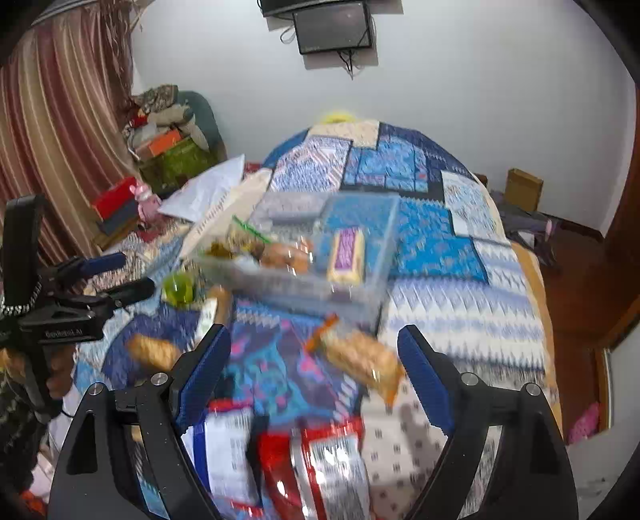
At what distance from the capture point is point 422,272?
29.7cm

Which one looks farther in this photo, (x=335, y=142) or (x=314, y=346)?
(x=335, y=142)

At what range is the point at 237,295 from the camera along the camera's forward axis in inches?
13.16

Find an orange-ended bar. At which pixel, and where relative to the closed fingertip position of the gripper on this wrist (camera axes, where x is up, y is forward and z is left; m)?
(360,360), offset (-0.049, 0.081, -0.042)

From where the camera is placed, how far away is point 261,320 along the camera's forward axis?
29.6cm

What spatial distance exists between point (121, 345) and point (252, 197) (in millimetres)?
422

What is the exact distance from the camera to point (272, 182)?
56.8 centimetres

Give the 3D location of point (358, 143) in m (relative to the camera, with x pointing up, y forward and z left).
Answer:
(0.314, 0.572, -0.115)

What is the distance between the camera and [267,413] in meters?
0.20

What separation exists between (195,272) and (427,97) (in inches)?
53.51

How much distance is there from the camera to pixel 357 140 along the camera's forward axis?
578 mm

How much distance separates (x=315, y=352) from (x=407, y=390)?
0.10 m

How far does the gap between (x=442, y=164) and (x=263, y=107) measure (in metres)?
1.29

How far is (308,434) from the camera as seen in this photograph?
0.546ft

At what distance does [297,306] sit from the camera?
0.962 ft

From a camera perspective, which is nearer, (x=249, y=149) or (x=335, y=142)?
(x=335, y=142)

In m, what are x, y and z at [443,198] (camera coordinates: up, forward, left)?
(0.143, 0.460, -0.276)

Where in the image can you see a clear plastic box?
[304, 256]

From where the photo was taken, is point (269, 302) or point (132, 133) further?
point (132, 133)
